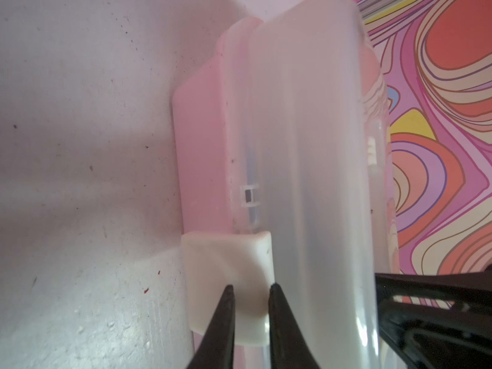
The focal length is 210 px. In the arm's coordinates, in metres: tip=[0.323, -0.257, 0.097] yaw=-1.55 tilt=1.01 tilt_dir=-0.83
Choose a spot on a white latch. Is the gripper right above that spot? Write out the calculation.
White latch: at (224, 261)
Going straight down, the gripper lands at: (246, 300)
Error right in the image ≈ -0.003 m
Error up in the image ≈ 0.014 m
Image right, in the arm's axes = (cos(yaw), sin(yaw)) = (cos(-1.55), sin(-1.55)) = (0.021, -1.000)
Image up, in the arm's axes = (-sin(yaw), cos(yaw)) = (1.000, 0.021)
Move = error right × image right + error up × image up = -0.003 × (0.021, -1.000) + 0.014 × (1.000, 0.021) = (0.014, 0.003) m
New position = tip + move = (0.323, -0.257) + (0.014, 0.003) = (0.337, -0.254) m
Distance to move = √(0.014² + 0.003²) = 0.014 m
Lined up (within 0.02 m)? 0.014 < 0.02, so yes
